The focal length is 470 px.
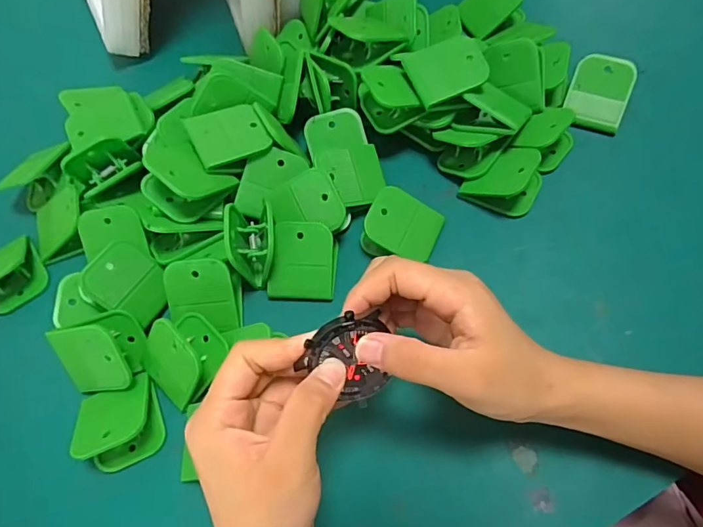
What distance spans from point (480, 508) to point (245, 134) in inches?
11.87

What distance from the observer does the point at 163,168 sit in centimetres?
33.9

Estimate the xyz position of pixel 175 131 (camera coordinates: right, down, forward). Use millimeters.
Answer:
(-127, -95, 368)

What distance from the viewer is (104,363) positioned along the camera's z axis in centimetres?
31.9

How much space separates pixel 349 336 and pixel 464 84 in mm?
222

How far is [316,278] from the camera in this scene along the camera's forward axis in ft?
1.133

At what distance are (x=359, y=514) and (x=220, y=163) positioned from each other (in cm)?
25.5

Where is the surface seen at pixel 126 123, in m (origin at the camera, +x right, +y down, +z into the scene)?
(-0.179, -0.111, 0.408)

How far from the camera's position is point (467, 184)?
36.6 centimetres

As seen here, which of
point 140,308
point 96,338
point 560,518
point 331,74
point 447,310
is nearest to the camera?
point 447,310

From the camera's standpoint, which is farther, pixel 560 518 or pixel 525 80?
pixel 525 80

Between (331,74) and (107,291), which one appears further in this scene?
(331,74)

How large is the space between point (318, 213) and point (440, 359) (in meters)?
0.172

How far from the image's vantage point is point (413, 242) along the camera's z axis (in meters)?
0.346

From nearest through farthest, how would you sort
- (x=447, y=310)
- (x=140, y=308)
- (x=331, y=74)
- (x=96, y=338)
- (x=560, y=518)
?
1. (x=447, y=310)
2. (x=560, y=518)
3. (x=96, y=338)
4. (x=140, y=308)
5. (x=331, y=74)

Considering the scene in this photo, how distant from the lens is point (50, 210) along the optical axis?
15.83 inches

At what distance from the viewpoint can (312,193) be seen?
35.1 centimetres

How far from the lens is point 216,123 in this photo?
36.9 cm

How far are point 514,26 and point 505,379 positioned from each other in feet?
1.186

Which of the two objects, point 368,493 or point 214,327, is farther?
point 214,327

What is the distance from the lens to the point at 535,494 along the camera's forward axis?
0.891 ft

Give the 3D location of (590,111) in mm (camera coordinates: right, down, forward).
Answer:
(194, -122, 375)

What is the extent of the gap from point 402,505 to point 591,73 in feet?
1.164
